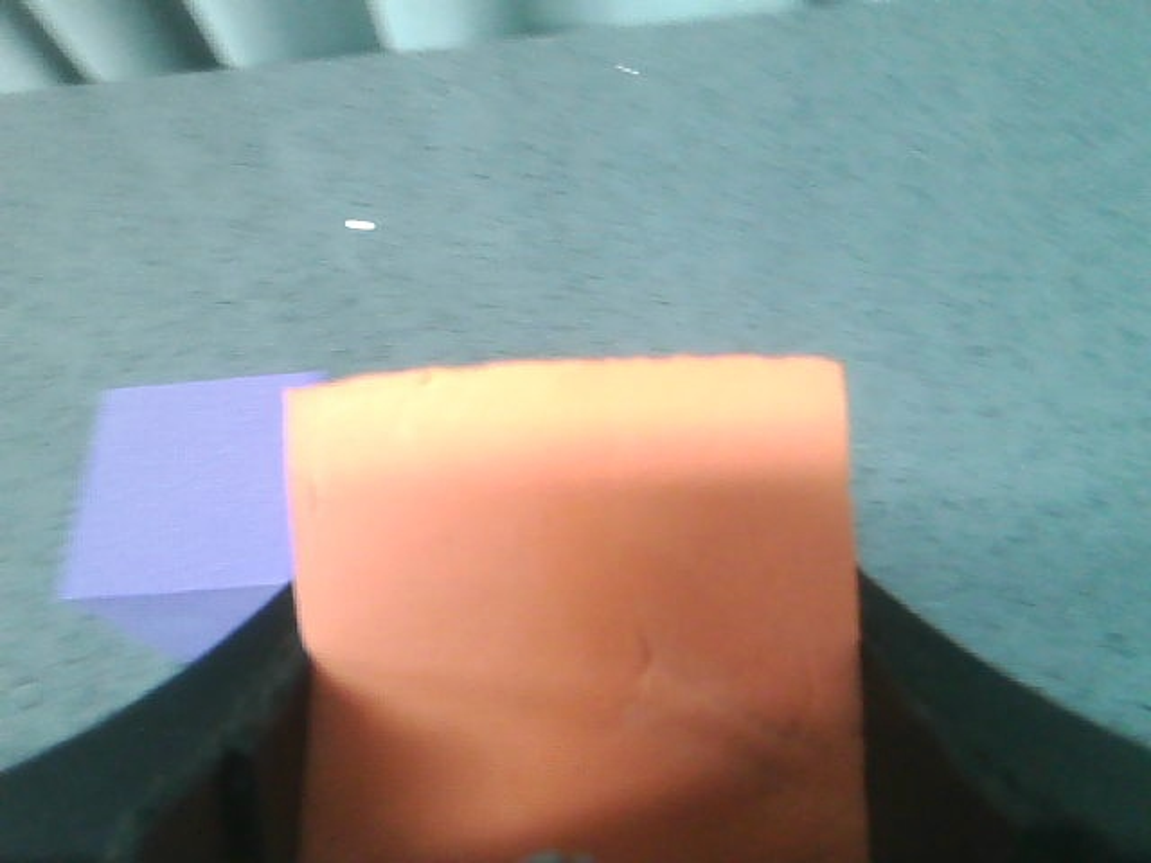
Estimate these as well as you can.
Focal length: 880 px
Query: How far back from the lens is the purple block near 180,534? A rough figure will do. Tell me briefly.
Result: 22 centimeters from the camera.
